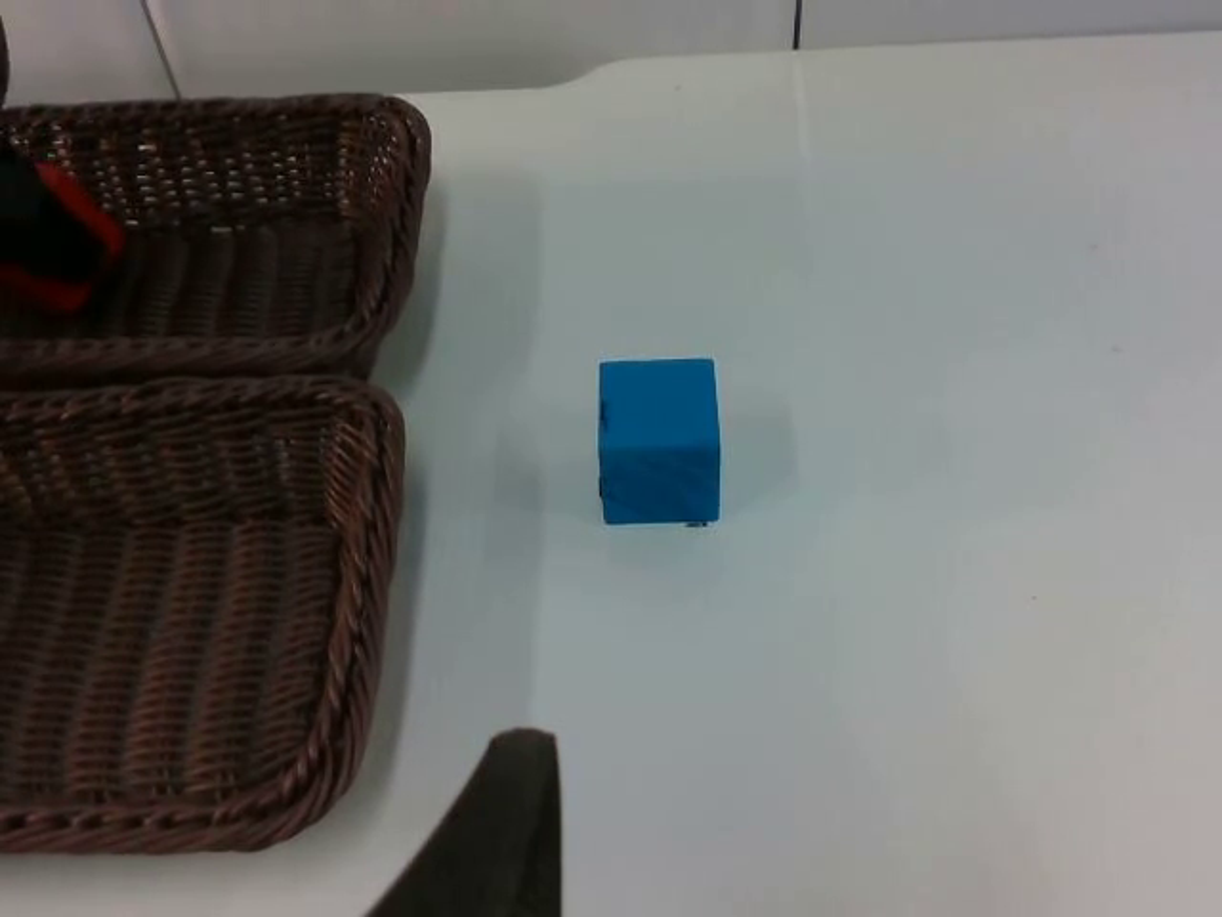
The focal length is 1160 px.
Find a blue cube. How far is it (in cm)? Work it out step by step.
Pixel: (659, 440)
Edges: (659, 360), (659, 522)
Apparent span = 522 - 360 = 162 px
True span ≈ 6.7 cm
Distance from the camera = focal length × true span / apparent span = 1160 × 6.7 / 162 = 48.0 cm
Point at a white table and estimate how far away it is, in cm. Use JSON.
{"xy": [955, 287], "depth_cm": 56.9}
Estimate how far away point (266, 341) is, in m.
0.477
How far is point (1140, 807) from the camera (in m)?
0.394
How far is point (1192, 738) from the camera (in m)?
0.409
